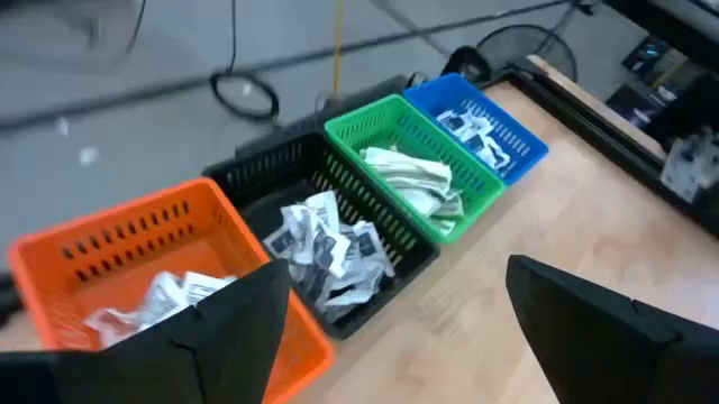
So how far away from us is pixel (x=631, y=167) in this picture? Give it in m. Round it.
about 0.55 metres
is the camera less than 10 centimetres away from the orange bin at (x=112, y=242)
no
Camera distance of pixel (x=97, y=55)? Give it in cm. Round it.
about 148 centimetres
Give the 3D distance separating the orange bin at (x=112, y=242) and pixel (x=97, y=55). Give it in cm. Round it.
about 169 centimetres
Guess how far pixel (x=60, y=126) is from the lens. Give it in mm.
about 1233 millimetres
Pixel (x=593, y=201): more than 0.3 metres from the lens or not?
yes
